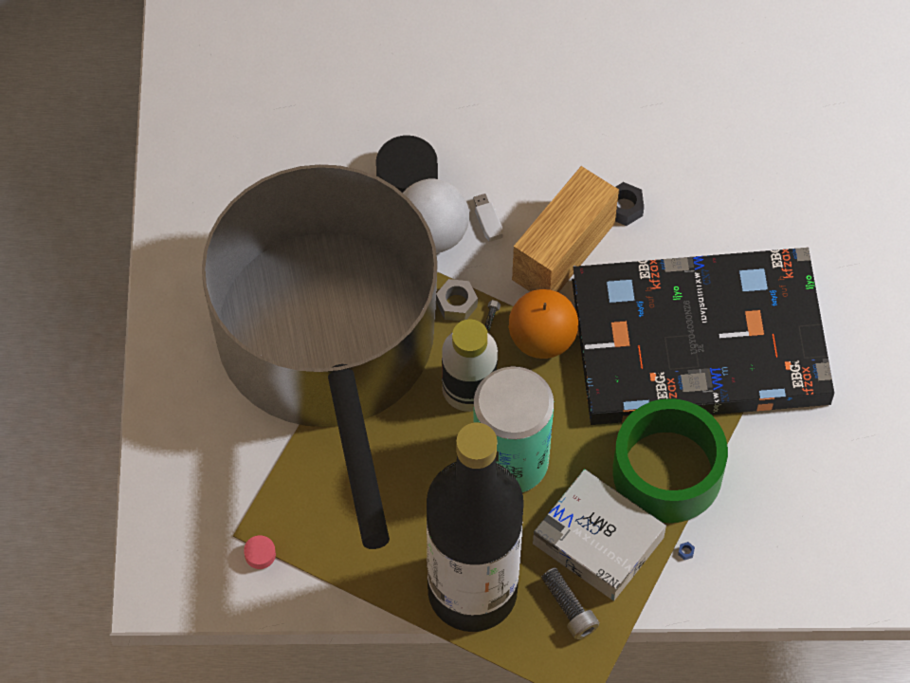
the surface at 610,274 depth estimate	2.29 m.
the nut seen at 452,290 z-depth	2.30 m.
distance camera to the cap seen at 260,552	2.18 m.
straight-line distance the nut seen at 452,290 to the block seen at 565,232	0.12 m.
